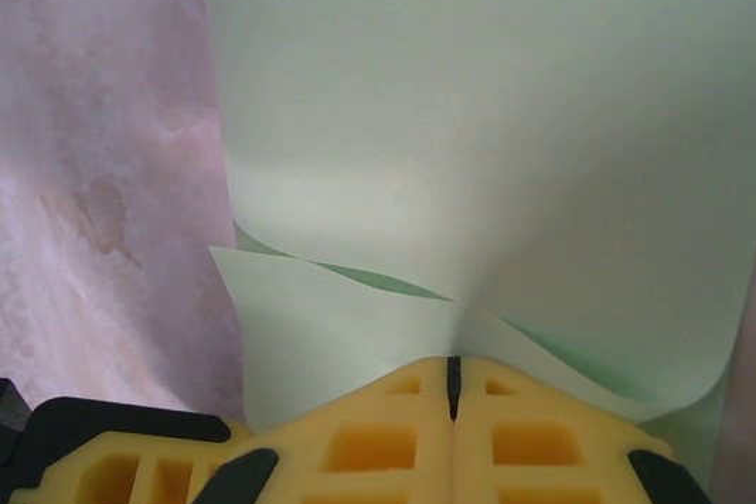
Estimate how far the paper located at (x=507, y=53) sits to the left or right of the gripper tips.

right by 0.7 cm

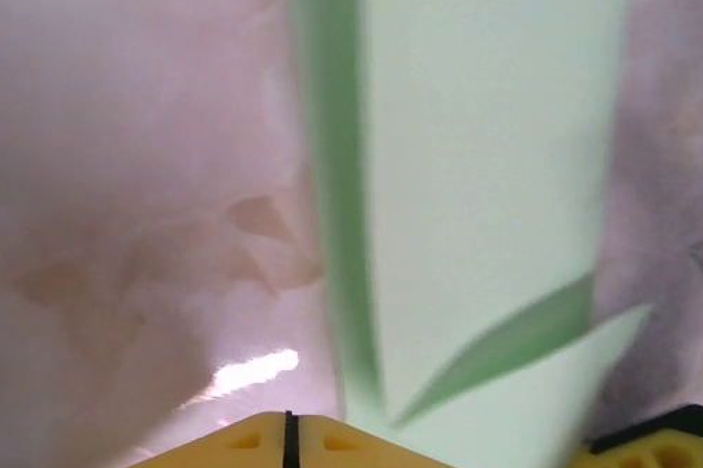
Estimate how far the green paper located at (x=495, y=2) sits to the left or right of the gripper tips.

right by 4.7 cm

